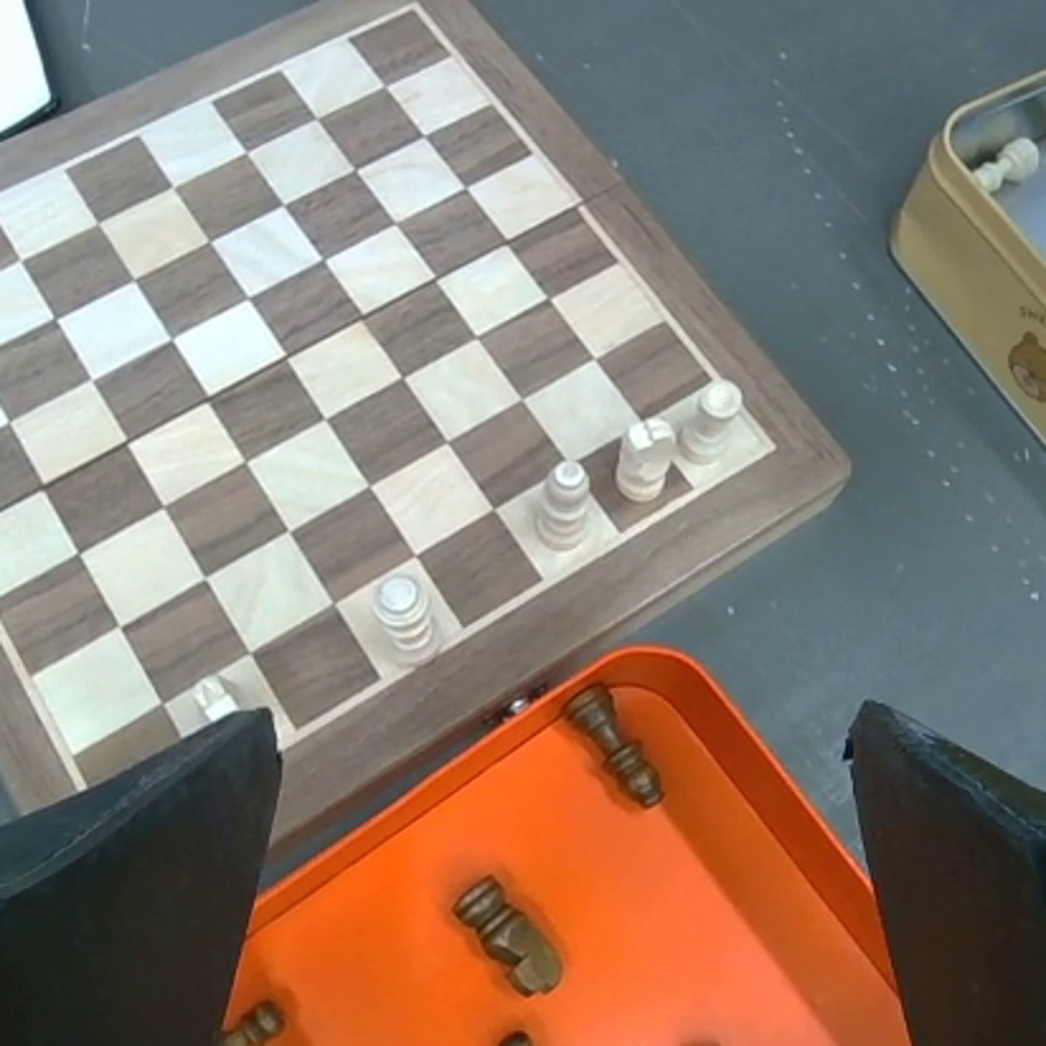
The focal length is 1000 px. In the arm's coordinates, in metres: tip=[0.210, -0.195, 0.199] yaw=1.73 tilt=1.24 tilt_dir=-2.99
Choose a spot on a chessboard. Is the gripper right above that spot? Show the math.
Chessboard: at (250, 344)
Where the gripper would land: (542, 870)
Offset right in the image ≈ -0.106 m
Offset up in the image ≈ 0.176 m
Image right, in the arm's axes = (cos(yaw), sin(yaw)) = (cos(1.73), sin(1.73)) = (-0.159, 0.987)
Image up, in the arm's axes = (-sin(yaw), cos(yaw)) = (-0.987, -0.159)
Move = offset right × image right + offset up × image up = -0.106 × (-0.159, 0.987) + 0.176 × (-0.987, -0.159) = (-0.157, -0.133) m
New position = tip + move = (0.210, -0.195) + (-0.157, -0.133) = (0.053, -0.328) m
Length of the move = √((-0.157)² + (-0.133)²) = 0.206 m
Lined up (within 0.02 m)? 0.206 ≥ 0.02, so no
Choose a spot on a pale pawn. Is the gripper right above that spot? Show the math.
Pale pawn: at (651, 440)
Where the gripper would land: (542, 870)
Offset right in the image ≈ 0.031 m
Offset up in the image ≈ 0.122 m
Image right, in the arm's axes = (cos(yaw), sin(yaw)) = (cos(1.73), sin(1.73)) = (-0.159, 0.987)
Image up, in the arm's axes = (-sin(yaw), cos(yaw)) = (-0.987, -0.159)
Move = offset right × image right + offset up × image up = 0.031 × (-0.159, 0.987) + 0.122 × (-0.987, -0.159) = (-0.125, 0.011) m
New position = tip + move = (0.210, -0.195) + (-0.125, 0.011) = (0.085, -0.184) m
Length of the move = √((-0.125)² + 0.011²) = 0.125 m
Lined up (within 0.02 m)? 0.125 ≥ 0.02, so no
